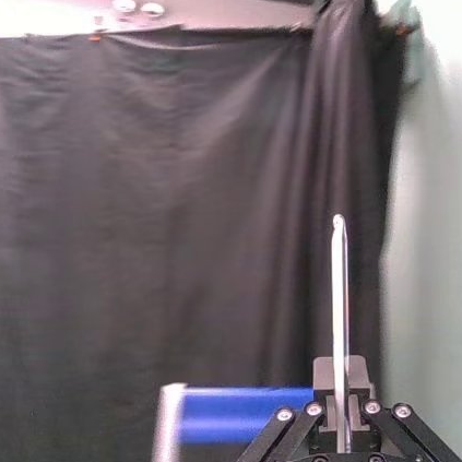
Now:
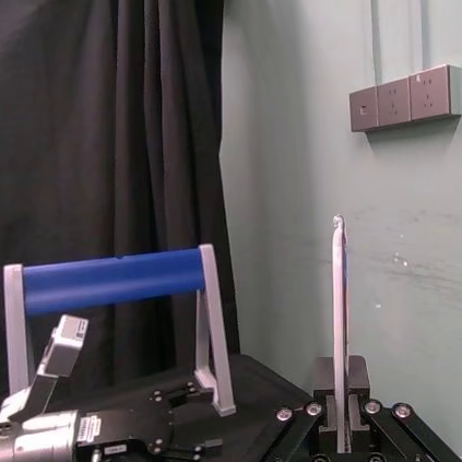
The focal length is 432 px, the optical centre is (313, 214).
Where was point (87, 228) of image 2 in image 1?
[250, 320]
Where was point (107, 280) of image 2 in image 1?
[257, 414]
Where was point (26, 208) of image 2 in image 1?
[202, 293]
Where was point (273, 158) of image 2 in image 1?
[441, 268]
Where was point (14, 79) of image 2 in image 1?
[210, 178]
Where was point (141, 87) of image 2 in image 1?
[313, 190]
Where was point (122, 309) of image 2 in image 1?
hidden
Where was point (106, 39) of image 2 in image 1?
[288, 144]
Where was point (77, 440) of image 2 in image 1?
out of view
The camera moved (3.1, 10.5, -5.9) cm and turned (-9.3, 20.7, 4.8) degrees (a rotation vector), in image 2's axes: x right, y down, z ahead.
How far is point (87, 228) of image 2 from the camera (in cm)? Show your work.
In image 1: (250, 320)
Lens distortion: small
Corrected for the turn = (250, 320) rotated by (9.3, -20.7, -4.8) degrees = (86, 268)
Shift in y = 268 - 228 = 40 px
Pixels from centre = 268 - 214 = 54 px
Depth = (focal length × move down - pixels from centre × move ahead) / shift = (432 × 10.5 - 54 × (-5.9)) / 40 = (4536 - (-318.6)) / 40 = 4854.6 / 40 = 121.4 cm
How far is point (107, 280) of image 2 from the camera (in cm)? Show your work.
In image 1: (257, 414)
Lens distortion: small
Corrected for the turn = (257, 414) rotated by (9.3, -20.7, -4.8) degrees = (108, 361)
Shift in y = 361 - 280 = 81 px
Pixels from centre = 361 - 214 = 147 px
Depth = (focal length × move down - pixels from centre × move ahead) / shift = (432 × 10.5 - 147 × (-5.9)) / 81 = (4536 - (-867.3)) / 81 = 5403.3 / 81 = 66.7 cm
